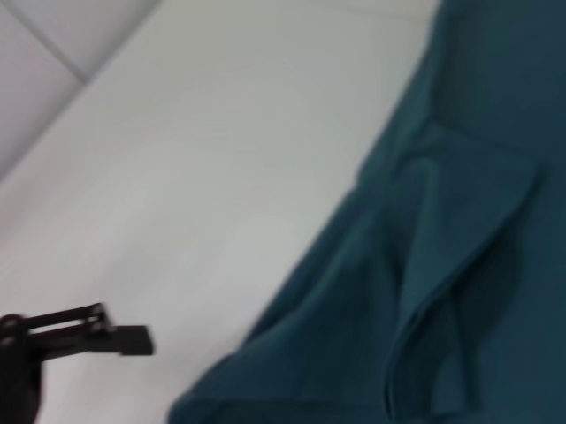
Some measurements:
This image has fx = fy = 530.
Query: Find the depth of the spot at pixel (420, 347). Report lengths in centimeters.
Result: about 30.5 centimeters
Query: From where this photo was taken, how far away is the spot at pixel (539, 167), in centimeters?
Result: about 33.8 centimeters
Query: How far from the camera would you say the spot at pixel (385, 29) is, in centimeters?
Result: about 47.1 centimeters
Query: What distance separates the spot at pixel (416, 283) from the camera, in centimeters?
Result: about 31.9 centimeters
Query: By what amount is the spot at pixel (231, 124) deeper than the spot at pixel (455, 122), in centimeters?
Result: about 11.6 centimeters
Query: How far is the spot at pixel (392, 338) from where the picture was taken, in centimeters?
Result: about 31.9 centimeters
Query: Tell me how far it is between the spot at pixel (420, 347) and the spot at pixel (455, 122). Report lengths in centimeters.
Result: about 16.7 centimeters
Query: need distance the spot at pixel (392, 338) to the spot at pixel (231, 124)
Report lengths in centimeters.
Result: about 26.5 centimeters
